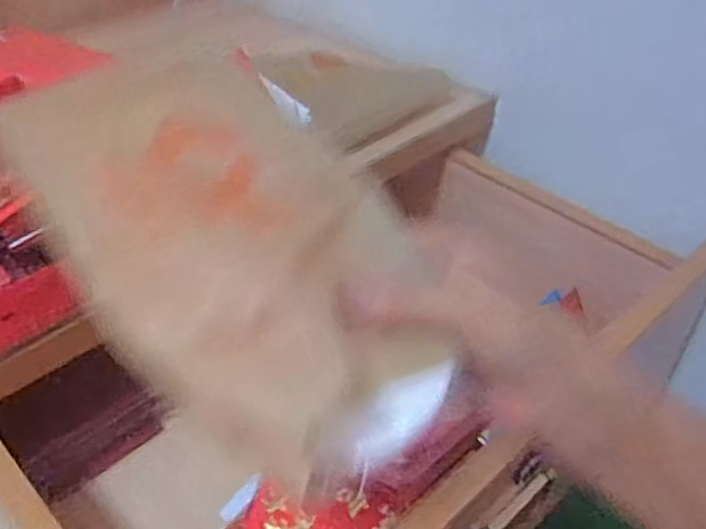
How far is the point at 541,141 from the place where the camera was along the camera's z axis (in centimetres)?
68.2

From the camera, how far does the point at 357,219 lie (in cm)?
32.9

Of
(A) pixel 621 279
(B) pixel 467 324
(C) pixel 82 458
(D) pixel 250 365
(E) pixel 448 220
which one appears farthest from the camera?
(E) pixel 448 220

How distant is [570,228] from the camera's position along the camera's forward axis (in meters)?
0.595

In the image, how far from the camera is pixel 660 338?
0.647m

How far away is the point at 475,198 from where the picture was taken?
655 mm

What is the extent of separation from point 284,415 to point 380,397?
46 millimetres

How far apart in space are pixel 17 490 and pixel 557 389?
0.287 m

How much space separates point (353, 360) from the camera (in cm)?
29.3

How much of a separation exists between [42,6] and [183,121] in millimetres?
577

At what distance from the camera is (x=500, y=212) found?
2.107ft

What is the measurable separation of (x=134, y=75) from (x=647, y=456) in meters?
0.276

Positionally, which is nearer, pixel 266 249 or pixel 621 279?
pixel 266 249

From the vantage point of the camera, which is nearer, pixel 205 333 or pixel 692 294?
pixel 205 333

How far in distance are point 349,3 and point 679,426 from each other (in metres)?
0.585

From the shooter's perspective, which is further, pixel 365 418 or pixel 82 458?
pixel 82 458

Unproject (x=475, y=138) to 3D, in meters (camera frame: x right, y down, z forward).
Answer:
(0.115, -0.120, 0.695)

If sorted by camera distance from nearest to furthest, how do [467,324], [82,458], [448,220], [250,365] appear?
[250,365]
[467,324]
[82,458]
[448,220]

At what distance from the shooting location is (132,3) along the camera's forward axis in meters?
0.852

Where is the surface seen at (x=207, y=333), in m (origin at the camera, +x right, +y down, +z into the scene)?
(-0.054, 0.026, 0.267)

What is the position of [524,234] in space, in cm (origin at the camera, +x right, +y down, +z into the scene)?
(14.7, -2.6, 63.2)

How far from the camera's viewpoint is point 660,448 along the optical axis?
0.301 meters

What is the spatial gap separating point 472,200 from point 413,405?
38.9cm
